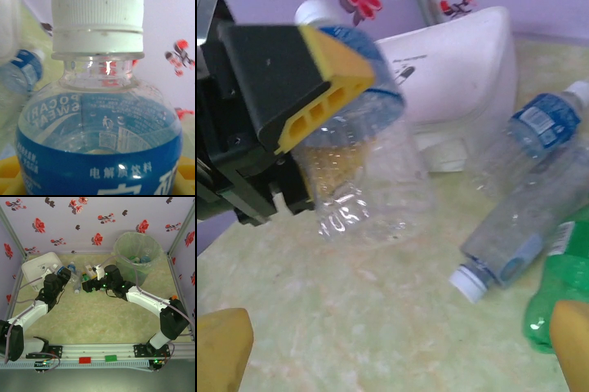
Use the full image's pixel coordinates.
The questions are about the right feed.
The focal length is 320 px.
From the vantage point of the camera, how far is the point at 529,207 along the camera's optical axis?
28.2 cm

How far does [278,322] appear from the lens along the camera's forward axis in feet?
1.281

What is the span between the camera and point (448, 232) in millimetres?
362

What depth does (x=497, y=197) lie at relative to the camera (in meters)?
0.348

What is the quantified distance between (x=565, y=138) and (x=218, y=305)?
0.499 m

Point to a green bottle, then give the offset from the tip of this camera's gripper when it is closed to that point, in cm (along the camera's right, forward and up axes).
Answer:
(588, 270), offset (13.8, 13.2, -1.6)

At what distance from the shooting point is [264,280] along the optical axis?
44.6 centimetres

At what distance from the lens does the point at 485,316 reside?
0.292m

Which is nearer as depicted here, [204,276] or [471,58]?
[471,58]

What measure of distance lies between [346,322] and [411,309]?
7.8 centimetres

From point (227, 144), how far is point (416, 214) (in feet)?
0.302

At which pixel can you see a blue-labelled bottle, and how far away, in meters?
(543,131), 0.318 meters

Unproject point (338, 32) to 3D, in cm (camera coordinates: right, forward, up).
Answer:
(-3.0, 17.3, 9.0)

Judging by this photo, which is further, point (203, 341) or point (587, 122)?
point (587, 122)

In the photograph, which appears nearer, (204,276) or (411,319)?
(411,319)

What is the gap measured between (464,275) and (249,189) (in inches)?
7.78

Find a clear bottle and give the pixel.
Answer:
(523, 237)

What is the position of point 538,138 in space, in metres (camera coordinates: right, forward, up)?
(0.147, 0.319, 0.058)

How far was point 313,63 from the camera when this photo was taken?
13.9 centimetres

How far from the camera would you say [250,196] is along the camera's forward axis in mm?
159
